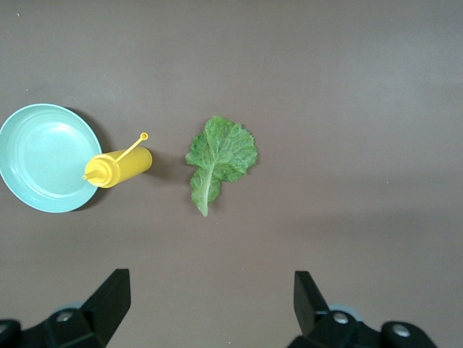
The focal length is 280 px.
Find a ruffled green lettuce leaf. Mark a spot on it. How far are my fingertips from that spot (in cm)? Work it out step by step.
Where the fingertips would meet: pixel (214, 277), depth ≈ 16.4 cm
Ruffled green lettuce leaf: pixel (219, 159), depth ≈ 49.4 cm
Ahead = object depth − fingertip depth = 49.4 − 16.4 = 33.0 cm
Right of the fingertips ≈ -1.3 cm
Down from the fingertips ≈ -8.7 cm
Straight-line distance = √(ahead² + right² + down²) = √(33.0² + (-1.3)² + (-8.7)²) = 34.2 cm
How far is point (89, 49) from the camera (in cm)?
49.0
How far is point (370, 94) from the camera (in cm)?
48.3
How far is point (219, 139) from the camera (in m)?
0.493
